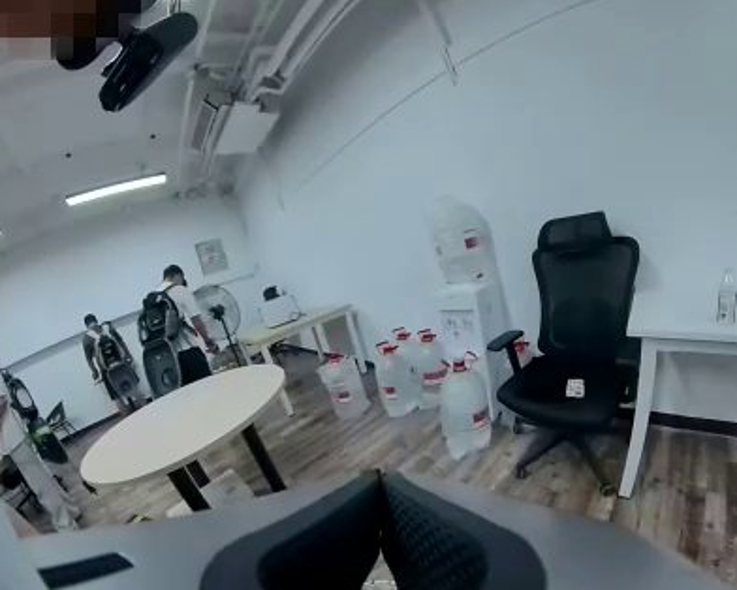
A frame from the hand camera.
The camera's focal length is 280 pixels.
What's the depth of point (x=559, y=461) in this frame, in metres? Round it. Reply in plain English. In this image, the depth of point (x=559, y=461) is roughly 1.12 metres.
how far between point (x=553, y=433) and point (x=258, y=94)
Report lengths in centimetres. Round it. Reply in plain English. Going straight from point (x=553, y=433) to point (x=258, y=94) covers 380 centimetres.
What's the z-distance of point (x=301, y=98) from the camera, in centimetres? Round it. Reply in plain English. Point (x=301, y=98) sits 301 centimetres from the camera.
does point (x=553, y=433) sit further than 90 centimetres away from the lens yep
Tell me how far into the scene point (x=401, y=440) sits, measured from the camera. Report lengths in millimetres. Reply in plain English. The distance from the camera to point (x=401, y=440) is 1768 millimetres.
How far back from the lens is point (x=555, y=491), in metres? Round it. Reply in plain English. From where the picture was taken, point (x=555, y=491) is about 0.96 metres away.
